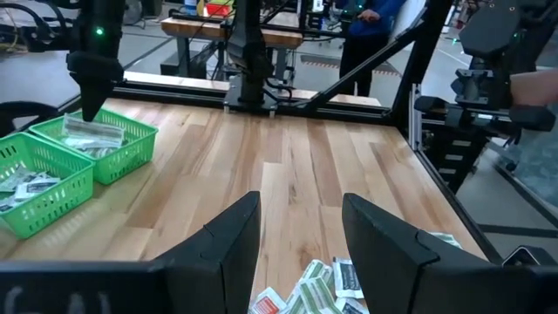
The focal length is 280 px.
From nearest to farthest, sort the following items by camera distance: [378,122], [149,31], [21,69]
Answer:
[378,122] < [21,69] < [149,31]

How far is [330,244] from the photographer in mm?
370

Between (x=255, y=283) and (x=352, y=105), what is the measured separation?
0.548 meters

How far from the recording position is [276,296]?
30.4 cm

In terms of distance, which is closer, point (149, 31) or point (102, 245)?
point (102, 245)

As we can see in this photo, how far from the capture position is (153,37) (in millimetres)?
4325

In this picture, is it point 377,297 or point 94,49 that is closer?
point 377,297

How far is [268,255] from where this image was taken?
1.140ft

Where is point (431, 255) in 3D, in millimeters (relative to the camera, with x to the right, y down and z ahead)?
(33, 21, 62)

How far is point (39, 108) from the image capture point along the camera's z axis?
51.8 cm

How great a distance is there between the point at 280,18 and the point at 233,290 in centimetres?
203.1

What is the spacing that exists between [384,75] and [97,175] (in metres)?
3.937

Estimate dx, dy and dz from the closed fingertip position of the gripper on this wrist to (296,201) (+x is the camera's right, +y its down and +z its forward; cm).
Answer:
(1.3, 4.5, 32.4)

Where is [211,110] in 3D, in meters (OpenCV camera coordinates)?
(-0.164, -0.115, 0.666)

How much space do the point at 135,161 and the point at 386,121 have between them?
21.79 inches

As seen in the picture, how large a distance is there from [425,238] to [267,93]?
0.657 meters

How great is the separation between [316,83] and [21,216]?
3067 mm

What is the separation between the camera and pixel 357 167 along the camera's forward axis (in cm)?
52.8

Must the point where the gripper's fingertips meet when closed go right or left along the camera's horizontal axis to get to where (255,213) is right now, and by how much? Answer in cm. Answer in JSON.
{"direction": "left", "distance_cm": 1.8}

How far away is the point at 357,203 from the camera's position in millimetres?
94

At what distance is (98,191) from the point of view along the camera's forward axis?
0.405 meters

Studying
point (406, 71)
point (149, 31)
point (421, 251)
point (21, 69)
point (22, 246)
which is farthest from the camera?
point (149, 31)

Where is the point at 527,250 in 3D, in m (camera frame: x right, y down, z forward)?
(0.287, 0.106, 0.325)

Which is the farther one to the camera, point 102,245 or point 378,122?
point 378,122

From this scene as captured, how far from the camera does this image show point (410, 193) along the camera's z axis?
48.0 centimetres

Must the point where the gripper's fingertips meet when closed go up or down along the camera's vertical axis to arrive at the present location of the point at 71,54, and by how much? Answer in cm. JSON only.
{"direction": "up", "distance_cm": 14.9}

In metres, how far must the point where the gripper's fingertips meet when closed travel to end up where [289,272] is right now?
0.248
